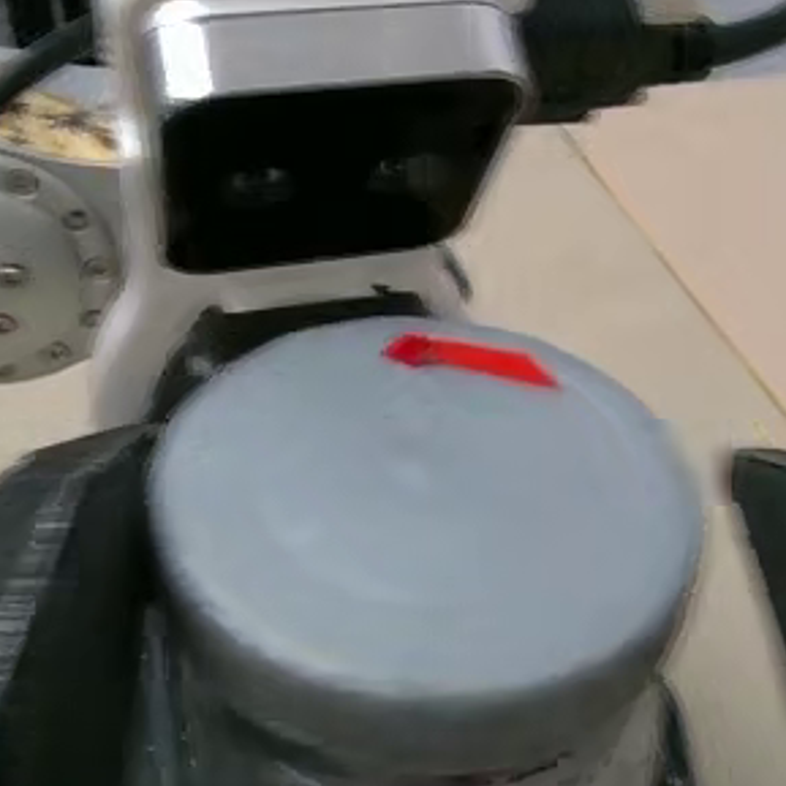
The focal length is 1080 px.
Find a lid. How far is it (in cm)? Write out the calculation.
Location: (428, 531)
Edges: (159, 546), (700, 546)
Size in pixels = 700 − 159 = 541 px
Actual size ≈ 4.3 cm
Distance from the camera = focal length × actual size ÷ size in pixels = 1080 × 4.3 ÷ 541 = 8.6 cm
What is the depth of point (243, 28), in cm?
11.1
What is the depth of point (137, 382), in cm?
15.2
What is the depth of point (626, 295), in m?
0.50
